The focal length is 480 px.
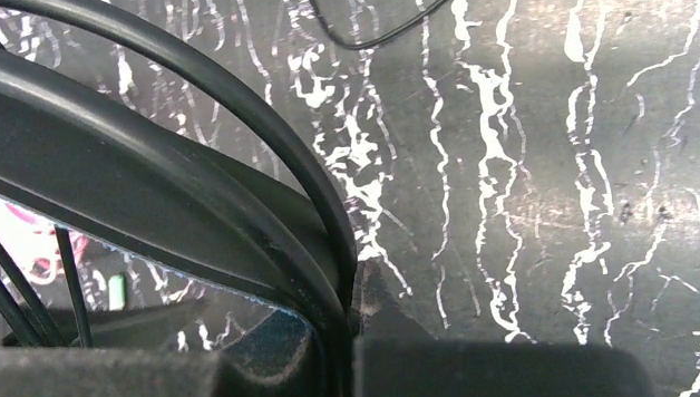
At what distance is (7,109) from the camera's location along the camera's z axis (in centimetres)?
8.6

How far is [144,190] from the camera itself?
9.0 cm

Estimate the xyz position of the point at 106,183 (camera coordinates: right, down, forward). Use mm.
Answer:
(-43, -3, 88)

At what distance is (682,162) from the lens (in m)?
0.284

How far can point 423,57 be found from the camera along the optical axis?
1.086 feet

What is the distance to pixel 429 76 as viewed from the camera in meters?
0.332

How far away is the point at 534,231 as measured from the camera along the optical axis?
0.332 meters

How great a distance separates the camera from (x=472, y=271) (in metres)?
0.359

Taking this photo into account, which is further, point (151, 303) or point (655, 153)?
point (151, 303)

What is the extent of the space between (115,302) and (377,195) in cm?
34.4

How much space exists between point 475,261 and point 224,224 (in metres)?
0.291

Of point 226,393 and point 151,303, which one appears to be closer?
point 226,393

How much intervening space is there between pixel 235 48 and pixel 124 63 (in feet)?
0.396

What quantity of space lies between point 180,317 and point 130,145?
0.305 metres

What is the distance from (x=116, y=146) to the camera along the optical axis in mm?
84

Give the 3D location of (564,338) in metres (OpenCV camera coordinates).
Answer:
(0.158, 0.103, 0.344)

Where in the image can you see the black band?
(122, 186)

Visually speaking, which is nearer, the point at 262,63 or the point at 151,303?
the point at 262,63
